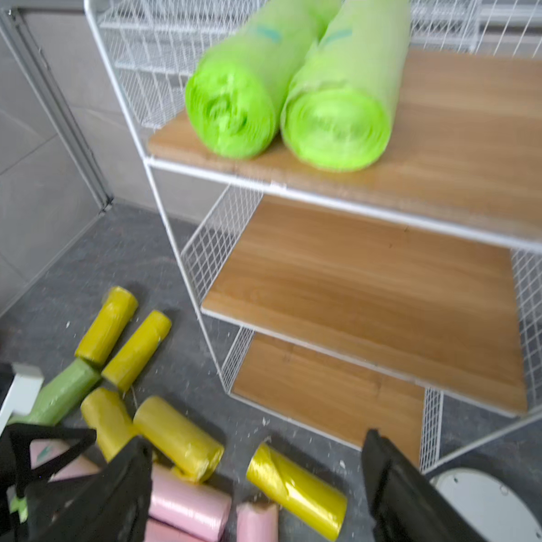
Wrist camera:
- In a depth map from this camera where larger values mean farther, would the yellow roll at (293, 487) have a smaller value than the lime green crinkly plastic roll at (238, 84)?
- No.
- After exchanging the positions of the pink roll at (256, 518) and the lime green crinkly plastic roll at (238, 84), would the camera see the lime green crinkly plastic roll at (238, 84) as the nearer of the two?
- No.
